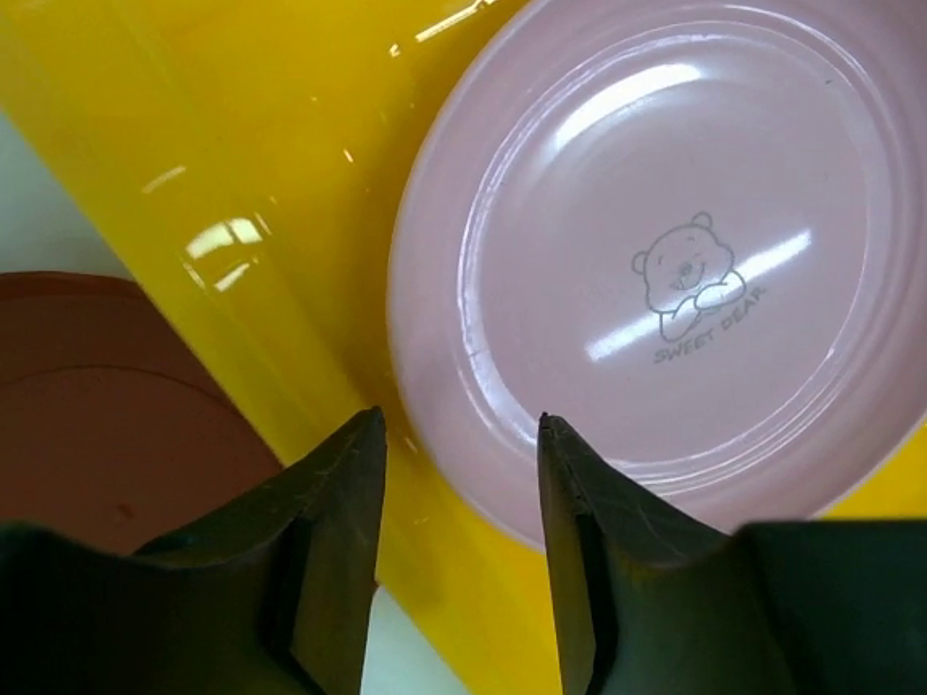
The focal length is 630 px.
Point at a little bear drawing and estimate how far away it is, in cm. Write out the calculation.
Pixel: (687, 271)
Opposite edges: (646, 302), (729, 250)
Apparent size = √((729 - 646)² + (302 - 250)²) = 98 px
True size ≈ 3.2 cm
Distance from the camera = focal length · true size / apparent size = 630 · 3.2 / 98 = 20.6 cm
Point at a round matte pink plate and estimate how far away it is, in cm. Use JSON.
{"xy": [698, 231], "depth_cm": 19.8}
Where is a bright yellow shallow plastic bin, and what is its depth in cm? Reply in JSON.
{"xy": [232, 113], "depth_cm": 16.4}
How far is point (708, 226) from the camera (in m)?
0.198
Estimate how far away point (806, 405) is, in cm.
23.0
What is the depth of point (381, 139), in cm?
17.5
